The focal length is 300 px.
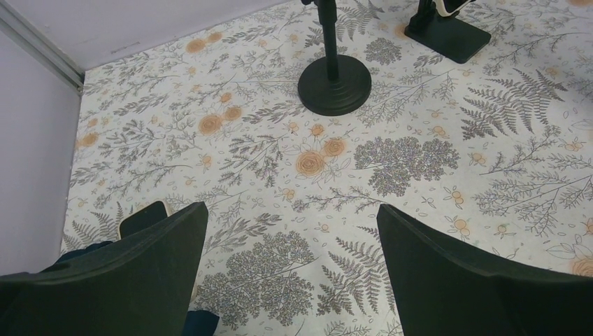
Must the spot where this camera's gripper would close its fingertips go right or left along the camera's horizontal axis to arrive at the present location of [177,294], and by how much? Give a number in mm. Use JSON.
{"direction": "left", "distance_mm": 43}

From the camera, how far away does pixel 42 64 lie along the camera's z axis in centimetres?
55.6

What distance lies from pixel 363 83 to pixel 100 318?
17.23 inches

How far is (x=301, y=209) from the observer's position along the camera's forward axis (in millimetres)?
388

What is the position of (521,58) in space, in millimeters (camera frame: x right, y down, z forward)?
(325, -164, 433)

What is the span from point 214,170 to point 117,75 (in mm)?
329

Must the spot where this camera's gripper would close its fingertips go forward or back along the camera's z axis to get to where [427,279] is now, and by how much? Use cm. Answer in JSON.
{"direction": "back", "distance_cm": 5.6}

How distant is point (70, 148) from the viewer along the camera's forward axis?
1.741 ft

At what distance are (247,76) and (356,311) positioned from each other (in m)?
0.398

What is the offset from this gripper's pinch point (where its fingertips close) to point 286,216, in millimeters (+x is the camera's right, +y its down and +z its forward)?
(-13, 39, 237)

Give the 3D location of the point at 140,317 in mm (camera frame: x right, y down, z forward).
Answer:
(-46, 42, 87)

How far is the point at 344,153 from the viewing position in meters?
0.414

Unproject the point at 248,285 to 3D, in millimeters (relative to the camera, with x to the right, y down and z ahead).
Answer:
(-59, 136, 356)

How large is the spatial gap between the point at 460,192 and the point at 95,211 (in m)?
0.506

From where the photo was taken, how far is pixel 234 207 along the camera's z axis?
0.406 meters

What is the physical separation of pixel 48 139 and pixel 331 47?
0.502 metres

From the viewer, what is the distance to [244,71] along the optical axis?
0.523 metres

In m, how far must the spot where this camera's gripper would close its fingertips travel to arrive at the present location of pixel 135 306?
0.081

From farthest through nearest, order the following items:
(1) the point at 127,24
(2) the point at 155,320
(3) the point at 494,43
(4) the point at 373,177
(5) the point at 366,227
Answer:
(1) the point at 127,24
(3) the point at 494,43
(4) the point at 373,177
(5) the point at 366,227
(2) the point at 155,320

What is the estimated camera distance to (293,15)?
56.9 centimetres

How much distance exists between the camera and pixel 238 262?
0.370 metres

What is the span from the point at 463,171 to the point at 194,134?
1.281ft

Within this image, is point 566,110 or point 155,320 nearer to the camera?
point 155,320

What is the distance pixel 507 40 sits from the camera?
0.451 meters

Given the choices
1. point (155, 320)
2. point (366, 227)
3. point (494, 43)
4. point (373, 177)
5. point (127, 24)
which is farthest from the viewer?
point (127, 24)

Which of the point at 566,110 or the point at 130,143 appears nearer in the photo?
the point at 566,110

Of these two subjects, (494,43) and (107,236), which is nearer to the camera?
(107,236)
